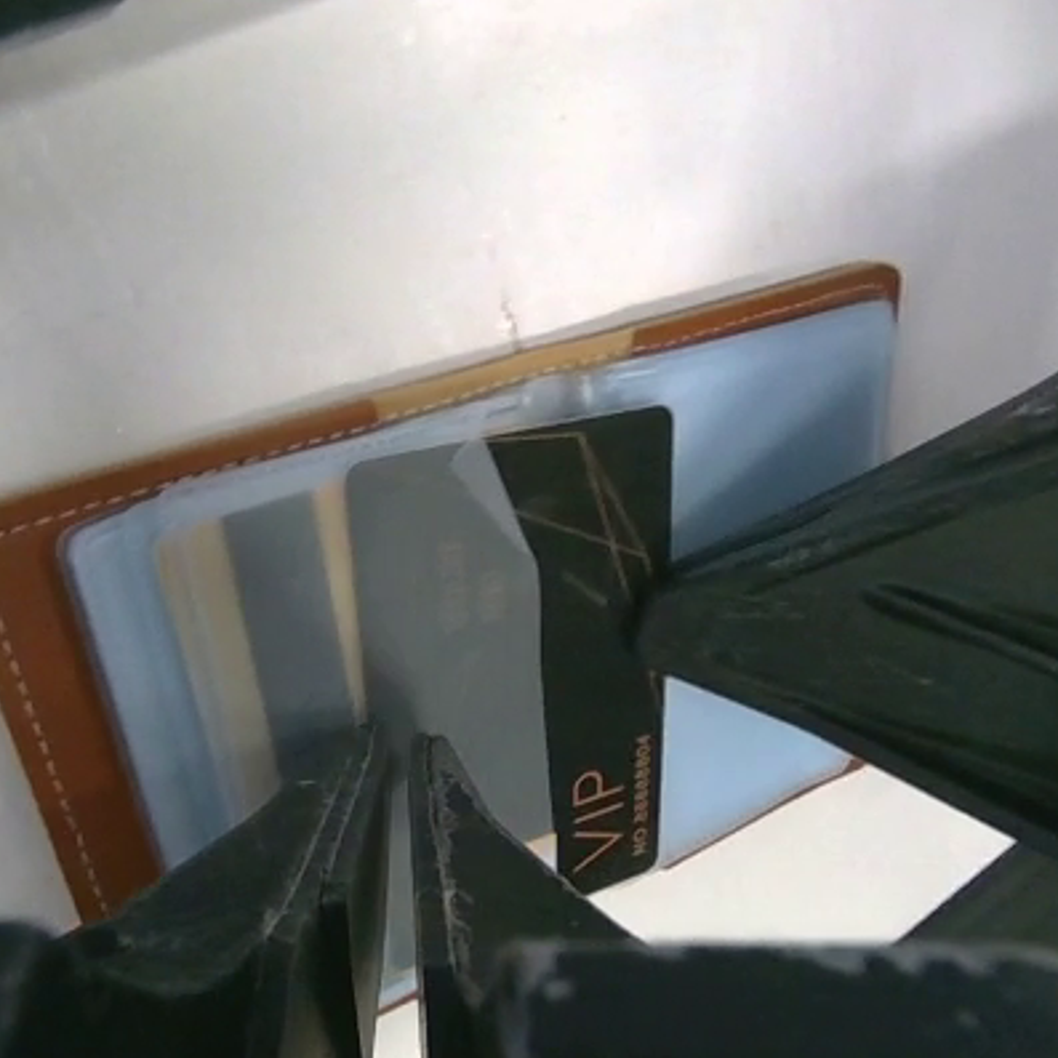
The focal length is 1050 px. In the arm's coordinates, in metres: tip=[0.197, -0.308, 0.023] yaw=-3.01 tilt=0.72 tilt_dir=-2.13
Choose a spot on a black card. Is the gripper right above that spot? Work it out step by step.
Black card: at (584, 481)
Where the gripper would land: (355, 709)
Error right in the picture ≈ 0.034 m
Error up in the picture ≈ 0.034 m
Picture right, in the arm's axes = (cos(yaw), sin(yaw)) = (cos(-3.01), sin(-3.01)) = (-0.991, -0.131)
Picture up, in the arm's axes = (-sin(yaw), cos(yaw)) = (0.131, -0.991)
Move = error right * picture right + error up * picture up = 0.034 * (-0.991, -0.131) + 0.034 * (0.131, -0.991) = (-0.029, -0.038) m
New position = tip + move = (0.197, -0.308) + (-0.029, -0.038) = (0.168, -0.346) m
Length of the move = sqrt((-0.029)^2 + (-0.038)^2) = 0.048 m
Lined up (within 0.02 m)? 0.048 >= 0.02, so no
